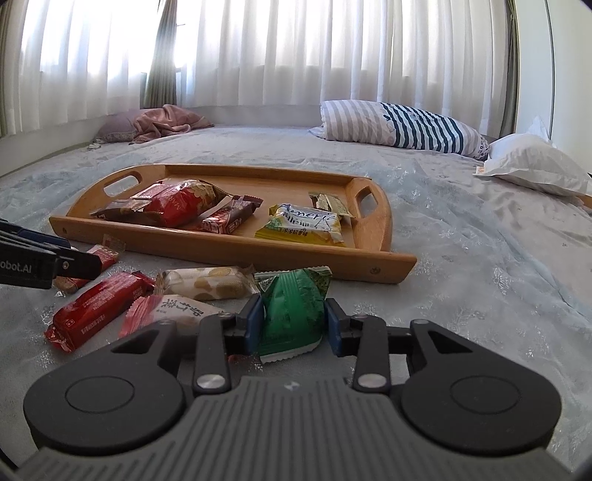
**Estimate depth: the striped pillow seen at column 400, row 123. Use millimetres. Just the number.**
1141

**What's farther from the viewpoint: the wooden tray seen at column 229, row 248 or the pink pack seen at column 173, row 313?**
wooden tray

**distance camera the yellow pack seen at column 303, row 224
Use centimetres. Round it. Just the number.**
24

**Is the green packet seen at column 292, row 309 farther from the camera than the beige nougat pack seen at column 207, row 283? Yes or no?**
No

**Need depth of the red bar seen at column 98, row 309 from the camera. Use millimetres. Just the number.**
133

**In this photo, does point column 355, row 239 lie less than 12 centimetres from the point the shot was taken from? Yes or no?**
No

